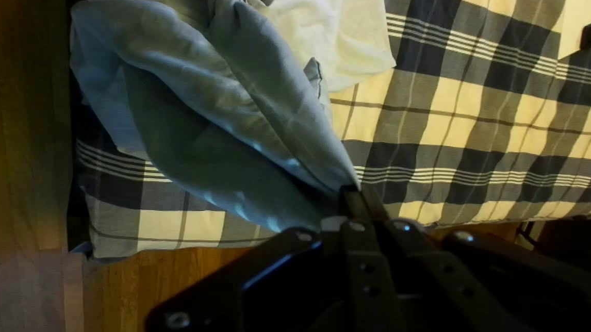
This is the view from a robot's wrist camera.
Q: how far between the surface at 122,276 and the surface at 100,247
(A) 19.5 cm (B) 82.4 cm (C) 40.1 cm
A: B
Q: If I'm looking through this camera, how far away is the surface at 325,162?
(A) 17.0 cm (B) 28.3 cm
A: A
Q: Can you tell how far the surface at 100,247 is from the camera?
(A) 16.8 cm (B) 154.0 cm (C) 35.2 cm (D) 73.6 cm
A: D
